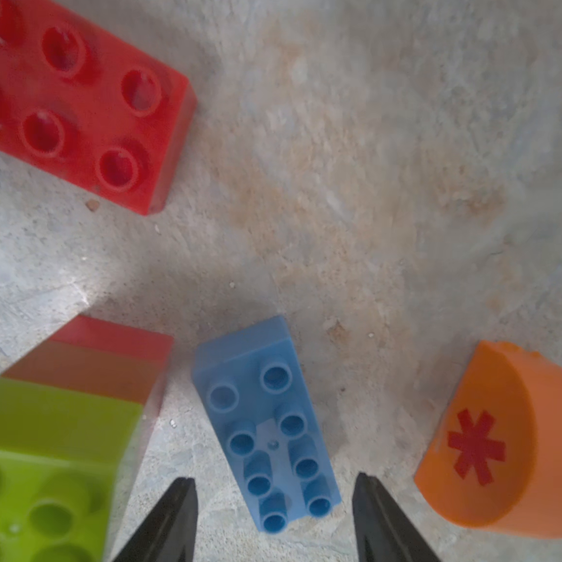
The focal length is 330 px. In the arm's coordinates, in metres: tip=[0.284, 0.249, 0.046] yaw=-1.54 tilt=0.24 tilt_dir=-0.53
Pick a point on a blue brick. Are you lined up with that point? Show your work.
Blue brick: at (265, 424)
Spot straight below the gripper: (272, 466)
Gap right in the picture ≈ -0.003 m
Gap up in the picture ≈ 0.013 m
Picture right, in the arm's axes = (cos(yaw), sin(yaw)) = (cos(-1.54), sin(-1.54)) = (0.031, -1.000)
Picture up, in the arm's axes = (-sin(yaw), cos(yaw)) = (1.000, 0.031)
Move = gap right · picture right + gap up · picture up = -0.003 · (0.031, -1.000) + 0.013 · (1.000, 0.031) = (0.013, 0.003) m
Target = tip + move = (0.284, 0.249) + (0.013, 0.003) = (0.297, 0.252) m
Distance to move = √(0.013² + 0.003²) = 0.013 m
Lined up (within 0.02 m)? 0.013 < 0.02, so yes
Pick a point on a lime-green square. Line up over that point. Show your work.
Lime-green square: at (22, 475)
Spot straight below the gripper: (272, 466)
Gap right in the picture ≈ -0.049 m
Gap up in the picture ≈ 0.031 m, after correcting for the viewing angle (in raw pixels, the point is below the landing spot)
Picture right, in the arm's axes = (cos(yaw), sin(yaw)) = (cos(-1.54), sin(-1.54)) = (0.031, -1.000)
Picture up, in the arm's axes = (-sin(yaw), cos(yaw)) = (1.000, 0.031)
Move = gap right · picture right + gap up · picture up = -0.049 · (0.031, -1.000) + 0.031 · (1.000, 0.031) = (0.029, 0.050) m
Target = tip + move = (0.284, 0.249) + (0.029, 0.050) = (0.313, 0.299) m
Distance to move = √(0.029² + 0.050²) = 0.058 m
Lined up before moving (within 0.02 m)? 0.058 ≥ 0.02, so no
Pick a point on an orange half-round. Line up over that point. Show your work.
Orange half-round: at (530, 450)
Spot straight below the gripper: (272, 466)
Gap right in the picture ≈ 0.079 m
Gap up in the picture ≈ 0.007 m
Picture right, in the arm's axes = (cos(yaw), sin(yaw)) = (cos(-1.54), sin(-1.54)) = (0.031, -1.000)
Picture up, in the arm's axes = (-sin(yaw), cos(yaw)) = (1.000, 0.031)
Move = gap right · picture right + gap up · picture up = 0.079 · (0.031, -1.000) + 0.007 · (1.000, 0.031) = (0.009, -0.079) m
Target = tip + move = (0.284, 0.249) + (0.009, -0.079) = (0.293, 0.170) m
Distance to move = √(0.009² + (-0.079)²) = 0.080 m
Lined up before moving (within 0.02 m)? 0.080 ≥ 0.02, so no
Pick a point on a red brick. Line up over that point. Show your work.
Red brick: at (22, 90)
Spot straight below the gripper: (272, 466)
Gap right in the picture ≈ -0.058 m
Gap up in the picture ≈ 0.098 m
Picture right, in the arm's axes = (cos(yaw), sin(yaw)) = (cos(-1.54), sin(-1.54)) = (0.031, -1.000)
Picture up, in the arm's axes = (-sin(yaw), cos(yaw)) = (1.000, 0.031)
Move = gap right · picture right + gap up · picture up = -0.058 · (0.031, -1.000) + 0.098 · (1.000, 0.031) = (0.096, 0.061) m
Target = tip + move = (0.284, 0.249) + (0.096, 0.061) = (0.380, 0.310) m
Distance to move = √(0.096² + 0.061²) = 0.114 m
Lined up before moving (within 0.02 m)? 0.114 ≥ 0.02, so no
